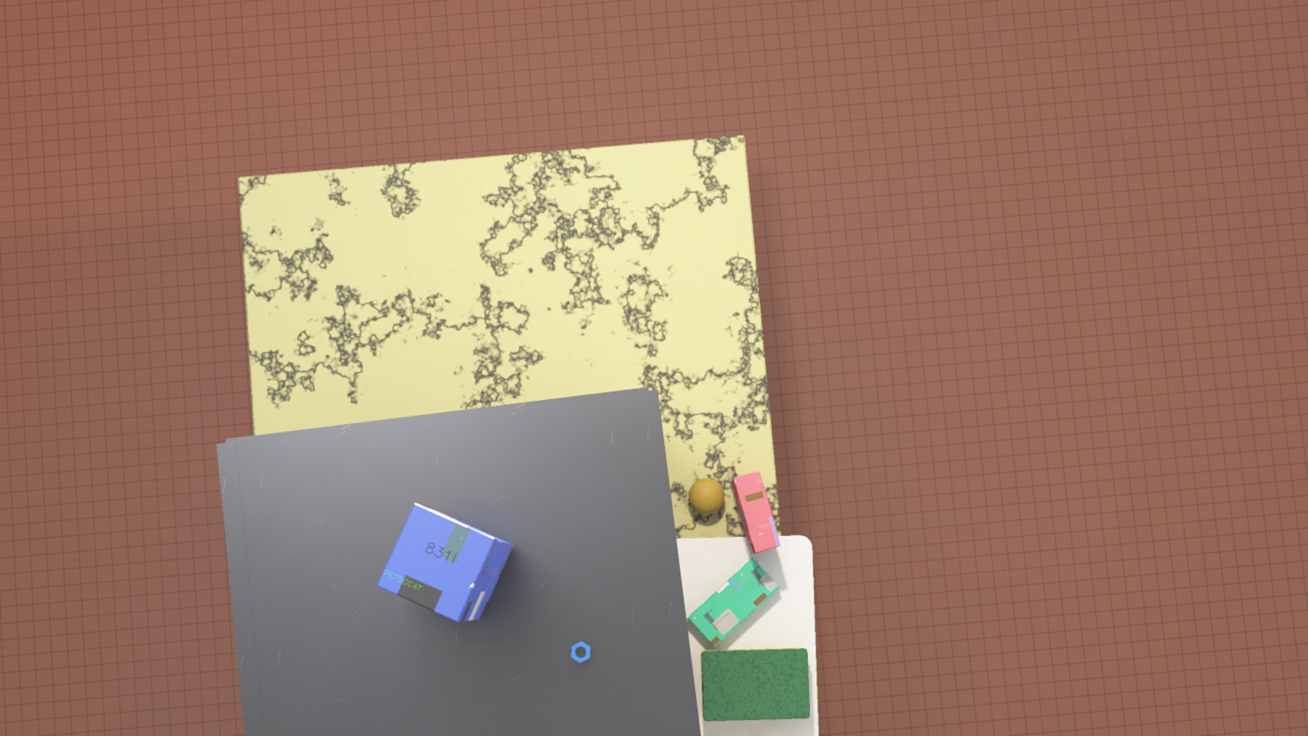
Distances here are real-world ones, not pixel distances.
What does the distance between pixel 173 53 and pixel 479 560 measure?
5.842 ft

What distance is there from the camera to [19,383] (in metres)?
2.994

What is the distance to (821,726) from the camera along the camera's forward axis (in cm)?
293.2

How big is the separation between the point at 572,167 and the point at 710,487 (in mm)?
394

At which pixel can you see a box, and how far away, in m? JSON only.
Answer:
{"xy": [733, 601], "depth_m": 2.096}

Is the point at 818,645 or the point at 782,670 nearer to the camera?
the point at 782,670

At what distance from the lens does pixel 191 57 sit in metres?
3.055

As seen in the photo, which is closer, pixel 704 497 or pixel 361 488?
pixel 361 488

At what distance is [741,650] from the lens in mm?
2076

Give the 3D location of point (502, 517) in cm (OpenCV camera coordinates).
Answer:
(-13.5, 13.4, 172.3)

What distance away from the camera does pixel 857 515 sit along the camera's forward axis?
2969 mm

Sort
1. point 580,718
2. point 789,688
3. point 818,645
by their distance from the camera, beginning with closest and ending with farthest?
1. point 580,718
2. point 789,688
3. point 818,645

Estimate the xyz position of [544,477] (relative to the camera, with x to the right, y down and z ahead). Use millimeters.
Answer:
(-98, 98, 1727)

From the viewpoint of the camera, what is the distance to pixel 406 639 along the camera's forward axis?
5.611 ft

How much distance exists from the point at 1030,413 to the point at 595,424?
1407 millimetres

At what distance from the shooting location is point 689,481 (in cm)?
213.3

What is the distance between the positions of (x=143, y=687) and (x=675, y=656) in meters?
1.484

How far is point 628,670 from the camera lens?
67.21 inches
